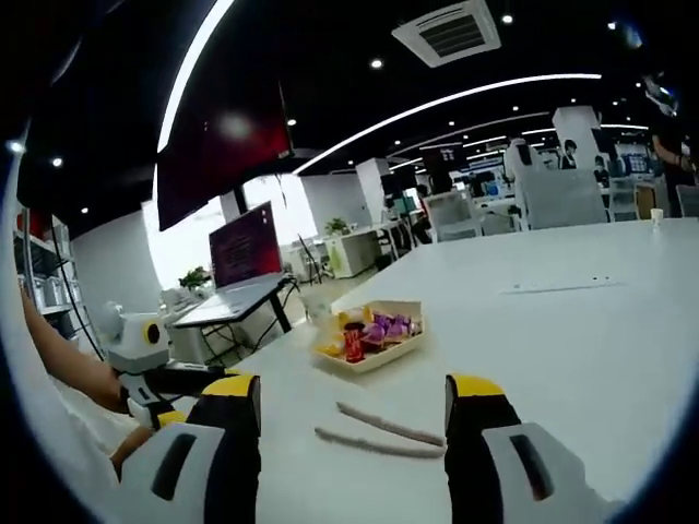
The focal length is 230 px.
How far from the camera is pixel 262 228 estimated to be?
688mm

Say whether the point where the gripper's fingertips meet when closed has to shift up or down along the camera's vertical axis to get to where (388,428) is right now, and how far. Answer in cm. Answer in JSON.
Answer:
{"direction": "down", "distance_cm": 11.6}

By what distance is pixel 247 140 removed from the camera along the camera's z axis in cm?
52.7

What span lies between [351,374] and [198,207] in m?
0.676

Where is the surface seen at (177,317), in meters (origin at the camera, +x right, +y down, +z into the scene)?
(-1.369, 0.365, 1.392)

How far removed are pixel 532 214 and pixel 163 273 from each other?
506.0cm

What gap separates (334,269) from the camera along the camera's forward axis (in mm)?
4236

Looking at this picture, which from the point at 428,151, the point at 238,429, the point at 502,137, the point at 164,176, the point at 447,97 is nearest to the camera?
the point at 238,429

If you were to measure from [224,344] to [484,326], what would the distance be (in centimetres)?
277.1

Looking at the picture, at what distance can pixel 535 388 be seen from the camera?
0.170 metres

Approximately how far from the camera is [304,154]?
4555 millimetres

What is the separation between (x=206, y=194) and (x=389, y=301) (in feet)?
2.013

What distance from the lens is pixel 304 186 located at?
5395mm

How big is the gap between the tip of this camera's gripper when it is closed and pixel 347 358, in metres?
0.226

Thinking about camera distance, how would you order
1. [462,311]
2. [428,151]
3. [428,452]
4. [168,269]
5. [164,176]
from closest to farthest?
[428,452] → [462,311] → [164,176] → [428,151] → [168,269]

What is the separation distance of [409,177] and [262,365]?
3.888 m

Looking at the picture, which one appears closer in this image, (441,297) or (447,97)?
(441,297)

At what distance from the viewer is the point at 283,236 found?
505.4cm

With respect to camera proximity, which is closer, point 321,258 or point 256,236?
point 256,236

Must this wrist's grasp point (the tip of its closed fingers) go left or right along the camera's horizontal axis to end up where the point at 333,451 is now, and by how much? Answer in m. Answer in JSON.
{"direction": "left", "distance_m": 0.032}

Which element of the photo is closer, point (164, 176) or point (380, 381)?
point (380, 381)

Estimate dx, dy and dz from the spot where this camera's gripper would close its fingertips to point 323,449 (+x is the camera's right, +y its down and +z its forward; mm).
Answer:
(-43, 139, 66)

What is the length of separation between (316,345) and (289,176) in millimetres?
5692

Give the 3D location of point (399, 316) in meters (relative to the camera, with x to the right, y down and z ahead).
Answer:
(0.092, 0.092, 0.452)

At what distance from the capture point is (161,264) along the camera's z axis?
9.960 ft

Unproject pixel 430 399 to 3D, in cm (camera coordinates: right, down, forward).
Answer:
(9.1, 15.1, 22.9)

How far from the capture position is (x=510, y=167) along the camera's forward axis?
5.489ft
